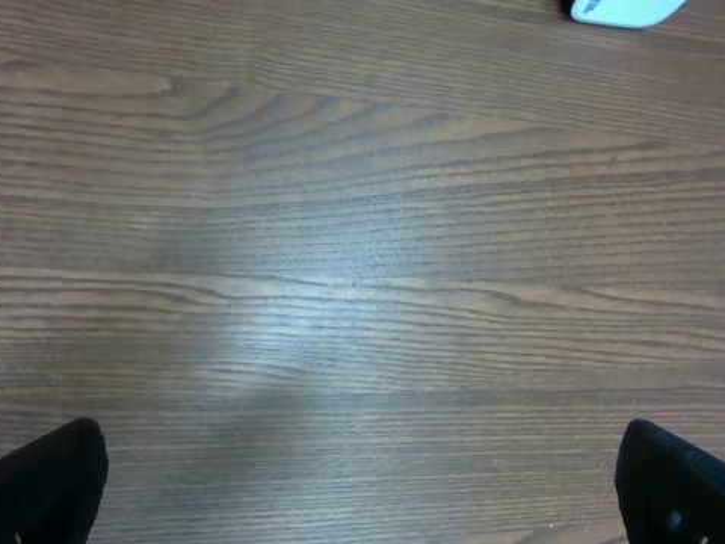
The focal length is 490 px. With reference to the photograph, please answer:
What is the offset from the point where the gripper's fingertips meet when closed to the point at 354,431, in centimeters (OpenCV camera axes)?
(-0.3, 6.4, 20.5)

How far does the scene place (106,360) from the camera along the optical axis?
0.27 m

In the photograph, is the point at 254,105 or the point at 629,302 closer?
the point at 254,105

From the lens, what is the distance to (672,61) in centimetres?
40.6

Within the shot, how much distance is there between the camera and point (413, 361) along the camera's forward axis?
31.6 centimetres

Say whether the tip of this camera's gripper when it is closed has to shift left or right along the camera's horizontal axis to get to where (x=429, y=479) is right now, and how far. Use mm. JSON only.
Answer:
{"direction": "right", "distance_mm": 45}

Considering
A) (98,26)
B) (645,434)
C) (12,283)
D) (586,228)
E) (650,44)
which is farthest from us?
(650,44)

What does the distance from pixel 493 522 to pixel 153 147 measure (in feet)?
1.04

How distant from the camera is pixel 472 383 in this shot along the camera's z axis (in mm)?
324

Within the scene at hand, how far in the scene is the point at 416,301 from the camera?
0.32 m

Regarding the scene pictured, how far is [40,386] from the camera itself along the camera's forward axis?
260 mm

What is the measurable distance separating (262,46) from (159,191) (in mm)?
116

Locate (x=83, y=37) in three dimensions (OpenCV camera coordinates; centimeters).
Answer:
(-16.7, -14.0, 28.8)

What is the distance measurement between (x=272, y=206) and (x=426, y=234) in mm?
103

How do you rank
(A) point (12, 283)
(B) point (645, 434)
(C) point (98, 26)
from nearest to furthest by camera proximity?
1. (B) point (645, 434)
2. (A) point (12, 283)
3. (C) point (98, 26)

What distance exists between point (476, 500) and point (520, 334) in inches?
4.42

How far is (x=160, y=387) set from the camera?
27.6 cm

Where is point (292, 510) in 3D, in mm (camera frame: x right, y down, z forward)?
(-42, 140, 286)

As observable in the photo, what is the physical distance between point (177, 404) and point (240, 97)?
0.624 ft

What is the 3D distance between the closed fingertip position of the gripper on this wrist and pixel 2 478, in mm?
56

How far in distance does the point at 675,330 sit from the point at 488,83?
0.23m

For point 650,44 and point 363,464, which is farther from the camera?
point 650,44

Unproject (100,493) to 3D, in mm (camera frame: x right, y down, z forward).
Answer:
(-47, 40, 86)

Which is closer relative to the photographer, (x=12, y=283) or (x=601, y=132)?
(x=12, y=283)

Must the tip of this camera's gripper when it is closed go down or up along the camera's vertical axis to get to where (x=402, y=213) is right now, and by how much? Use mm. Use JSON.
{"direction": "up", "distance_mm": 73}

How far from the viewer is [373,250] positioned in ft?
1.04

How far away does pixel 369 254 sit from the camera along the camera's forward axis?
0.32 metres
